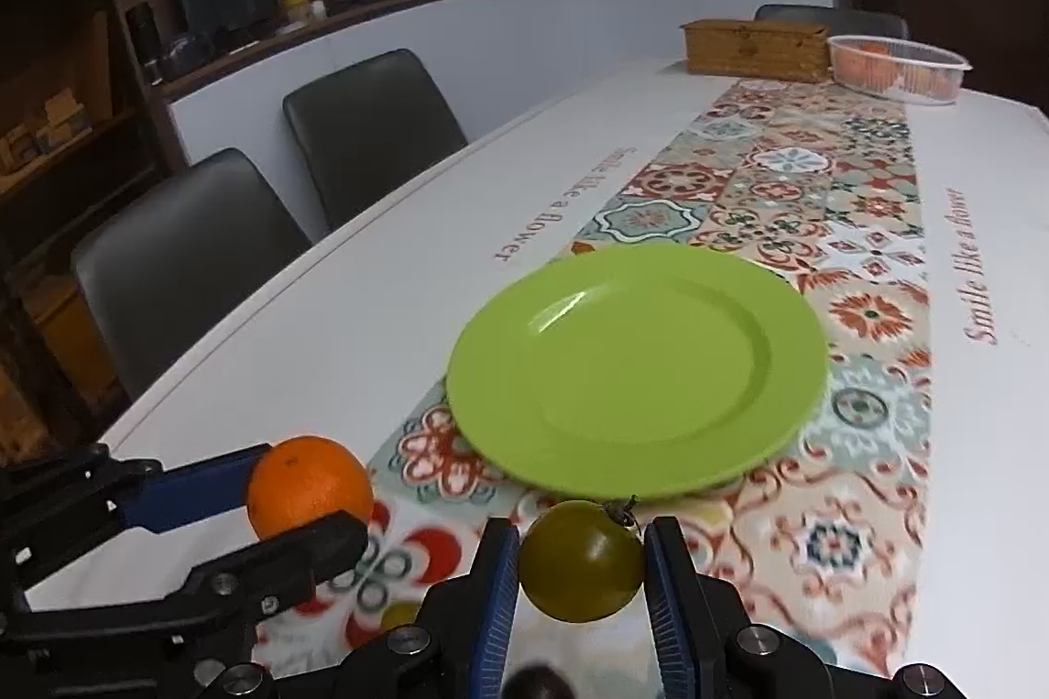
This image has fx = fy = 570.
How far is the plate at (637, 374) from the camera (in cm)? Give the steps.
True size ≈ 21.4 cm
Opposite edges: (444, 388), (828, 358)
Size in pixels = sqrt((828 - 444)^2 + (388 - 358)^2) = 385 px
Depth = focal length * true size / size in pixels = 570 * 21.4 / 385 = 31.7 cm
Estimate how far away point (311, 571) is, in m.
0.122
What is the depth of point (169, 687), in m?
0.071
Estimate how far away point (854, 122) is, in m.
0.643
